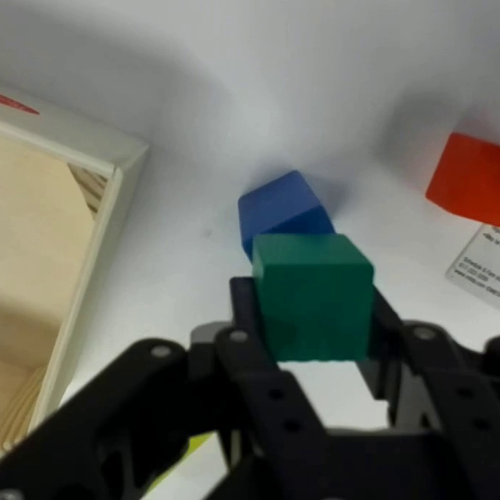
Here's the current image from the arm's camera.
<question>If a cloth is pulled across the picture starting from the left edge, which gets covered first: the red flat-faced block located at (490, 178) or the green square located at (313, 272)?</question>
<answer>The green square.</answer>
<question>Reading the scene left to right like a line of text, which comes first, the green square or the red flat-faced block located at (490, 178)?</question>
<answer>The green square.</answer>
